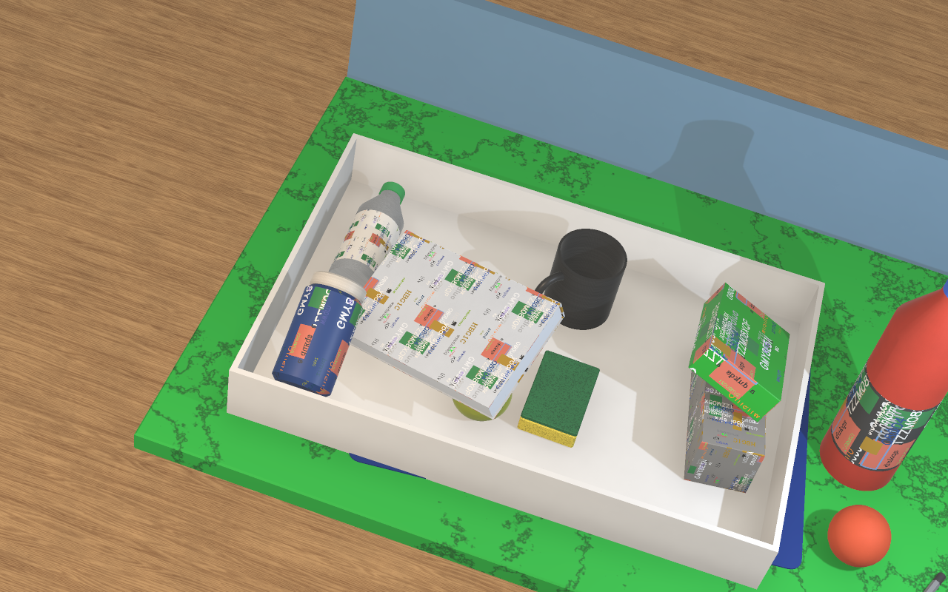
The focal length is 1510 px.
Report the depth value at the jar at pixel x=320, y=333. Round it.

~1.6 m

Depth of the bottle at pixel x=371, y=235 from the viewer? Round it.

~1.8 m

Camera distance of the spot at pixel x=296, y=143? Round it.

~3.0 m

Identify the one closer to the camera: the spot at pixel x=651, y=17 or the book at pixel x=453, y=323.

the book at pixel x=453, y=323

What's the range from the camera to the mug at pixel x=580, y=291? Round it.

~1.8 m

